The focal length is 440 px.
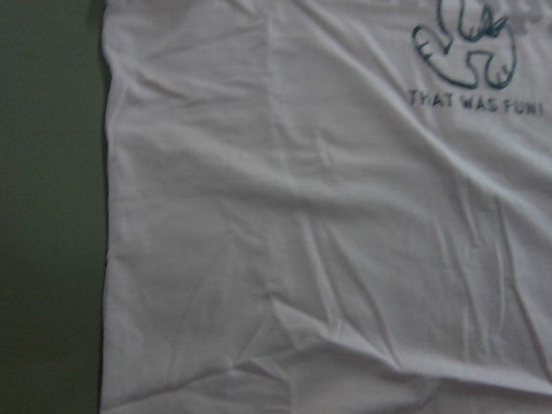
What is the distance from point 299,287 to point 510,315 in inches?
5.76

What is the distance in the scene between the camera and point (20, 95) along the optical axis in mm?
250

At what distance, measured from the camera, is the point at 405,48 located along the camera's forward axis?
312 millimetres

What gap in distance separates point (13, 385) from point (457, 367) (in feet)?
0.84

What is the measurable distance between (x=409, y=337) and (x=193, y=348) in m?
0.13

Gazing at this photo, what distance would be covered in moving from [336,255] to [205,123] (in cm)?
11.4

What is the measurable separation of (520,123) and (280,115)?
0.588ft

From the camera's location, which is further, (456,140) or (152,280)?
(456,140)

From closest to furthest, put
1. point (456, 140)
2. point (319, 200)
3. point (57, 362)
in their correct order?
point (57, 362), point (319, 200), point (456, 140)

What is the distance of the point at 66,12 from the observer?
0.26 metres

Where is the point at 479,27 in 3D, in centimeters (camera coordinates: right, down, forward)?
(15.0, -13.3, 32.9)

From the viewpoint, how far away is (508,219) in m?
0.31

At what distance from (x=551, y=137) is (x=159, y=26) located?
0.938 ft

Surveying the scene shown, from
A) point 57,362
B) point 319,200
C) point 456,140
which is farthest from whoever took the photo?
point 456,140

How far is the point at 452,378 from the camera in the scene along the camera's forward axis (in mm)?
275

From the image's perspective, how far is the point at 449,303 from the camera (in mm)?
284

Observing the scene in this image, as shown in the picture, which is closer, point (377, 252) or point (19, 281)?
point (19, 281)

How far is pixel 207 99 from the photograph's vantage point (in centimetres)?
27.2

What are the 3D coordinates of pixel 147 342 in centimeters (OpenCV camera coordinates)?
(-7.1, 7.5, 24.2)

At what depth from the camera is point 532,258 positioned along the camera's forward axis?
0.30 meters

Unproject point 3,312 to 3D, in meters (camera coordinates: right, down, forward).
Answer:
(-0.142, 0.055, 0.229)

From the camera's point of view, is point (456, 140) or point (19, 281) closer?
point (19, 281)

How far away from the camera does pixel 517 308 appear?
0.966 ft
